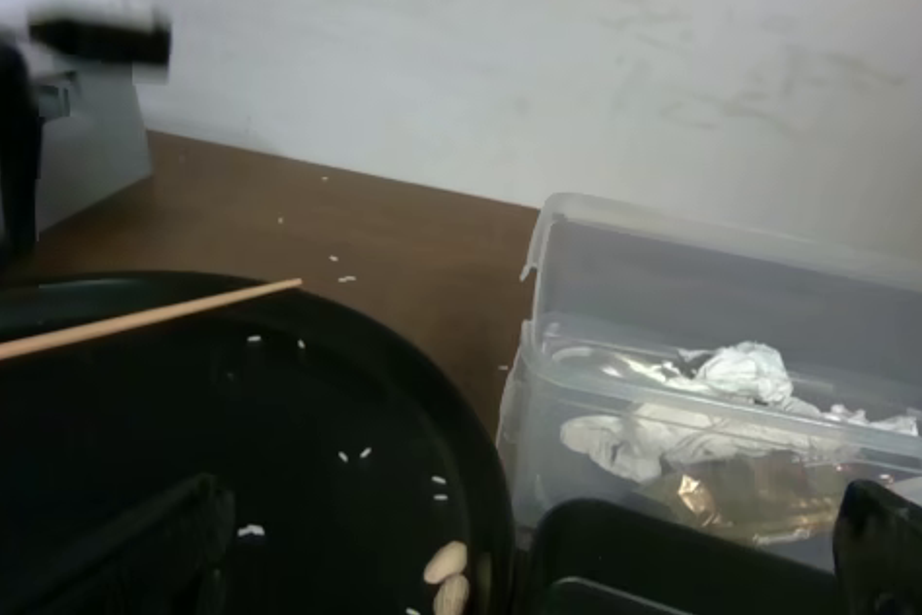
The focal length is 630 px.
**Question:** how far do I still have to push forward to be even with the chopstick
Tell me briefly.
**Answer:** About 23.2 centimetres, forward only.

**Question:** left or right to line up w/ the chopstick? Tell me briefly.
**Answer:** Confirmed: left.

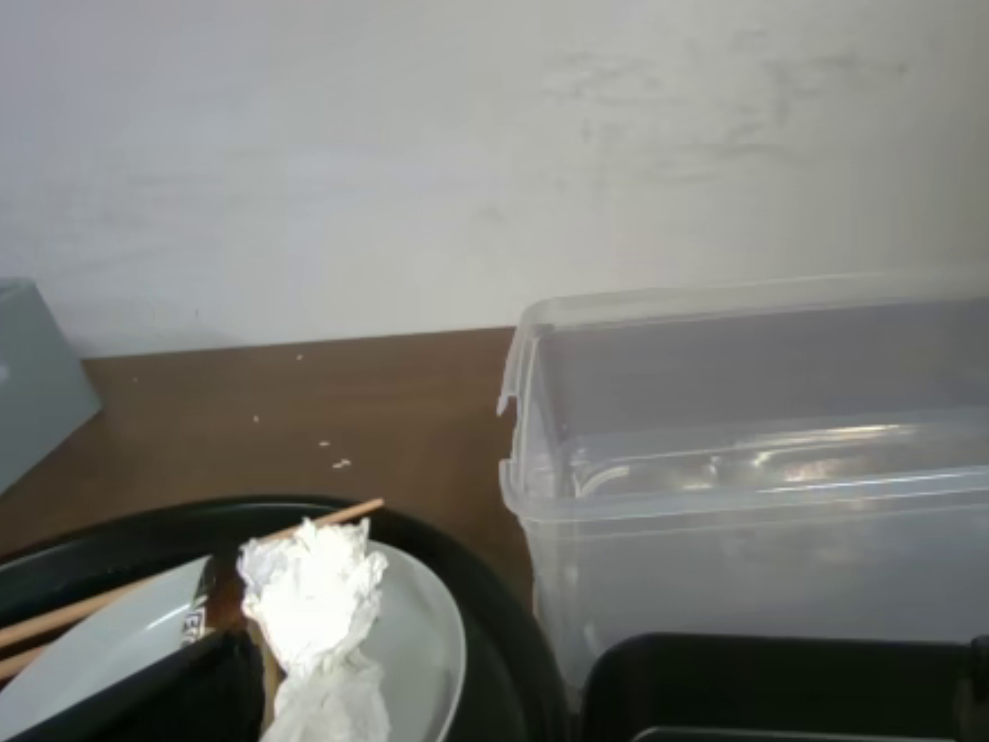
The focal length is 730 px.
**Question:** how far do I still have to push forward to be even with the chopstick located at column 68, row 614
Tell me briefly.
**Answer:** About 19.0 centimetres, forward only.

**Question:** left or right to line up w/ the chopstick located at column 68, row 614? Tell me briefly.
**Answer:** Confirmed: left.

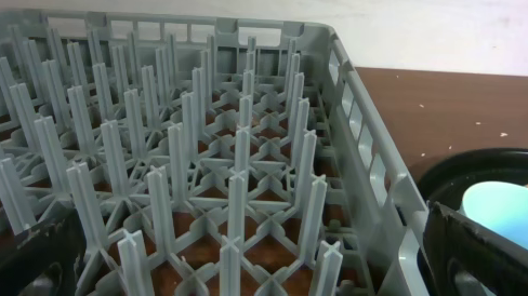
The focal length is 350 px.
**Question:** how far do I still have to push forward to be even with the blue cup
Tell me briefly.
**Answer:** About 11.1 centimetres, forward only.

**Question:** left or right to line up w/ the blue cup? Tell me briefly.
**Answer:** Confirmed: right.

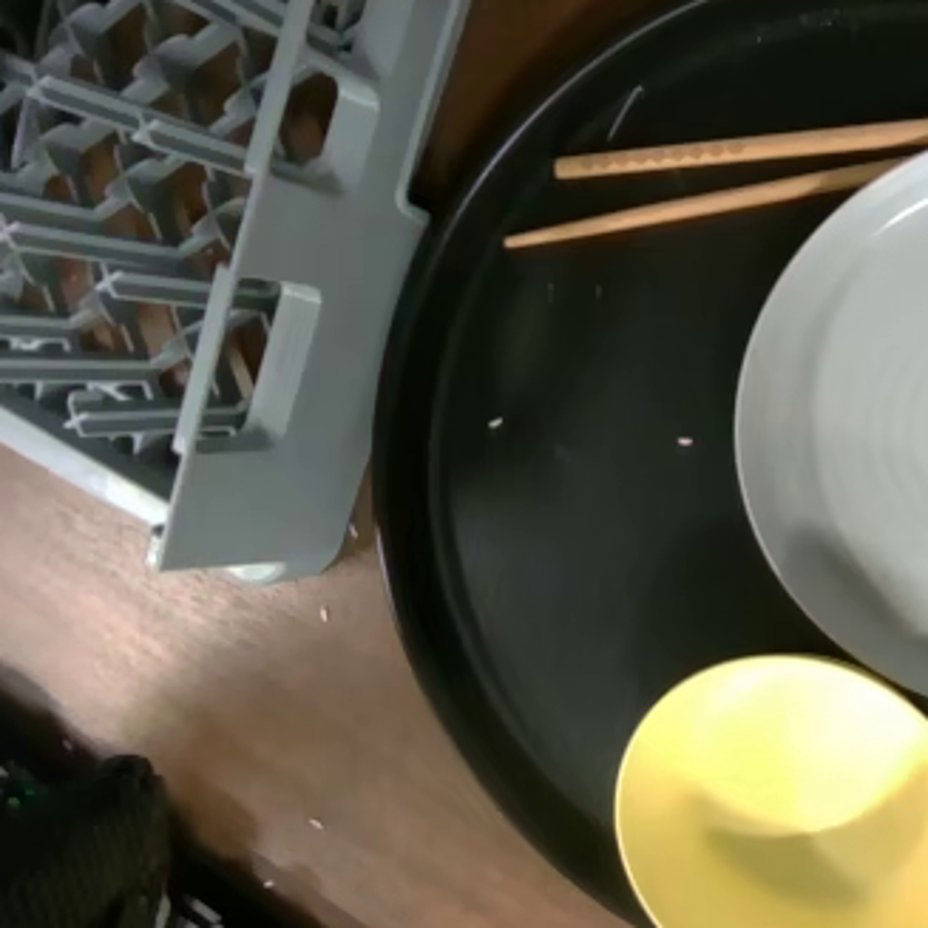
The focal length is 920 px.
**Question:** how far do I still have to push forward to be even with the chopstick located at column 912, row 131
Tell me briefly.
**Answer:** About 24.5 centimetres, forward only.

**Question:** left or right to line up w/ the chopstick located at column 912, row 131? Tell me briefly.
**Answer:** Confirmed: right.

